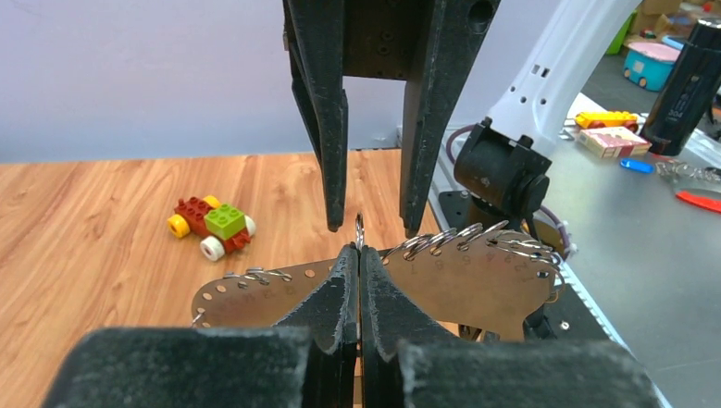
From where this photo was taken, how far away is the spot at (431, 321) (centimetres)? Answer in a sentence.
Measured from the camera, the spot at (431, 321) is 8.2cm away.
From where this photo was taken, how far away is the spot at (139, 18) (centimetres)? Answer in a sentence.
Measured from the camera, the spot at (139, 18) is 56.9cm away.
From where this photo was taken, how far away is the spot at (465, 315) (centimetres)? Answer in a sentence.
Measured from the camera, the spot at (465, 315) is 15.9cm away.
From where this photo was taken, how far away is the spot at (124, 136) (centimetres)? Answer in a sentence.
Measured from the camera, the spot at (124, 136) is 67.1cm away.
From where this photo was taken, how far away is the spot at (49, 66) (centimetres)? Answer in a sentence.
Measured from the camera, the spot at (49, 66) is 59.0cm away.
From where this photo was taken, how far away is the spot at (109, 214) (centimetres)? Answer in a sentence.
Measured from the camera, the spot at (109, 214) is 51.7cm away.
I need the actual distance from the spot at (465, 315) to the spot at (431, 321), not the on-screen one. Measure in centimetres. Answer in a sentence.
Measured in 3D, the distance from the spot at (465, 315) to the spot at (431, 321) is 8.4cm.
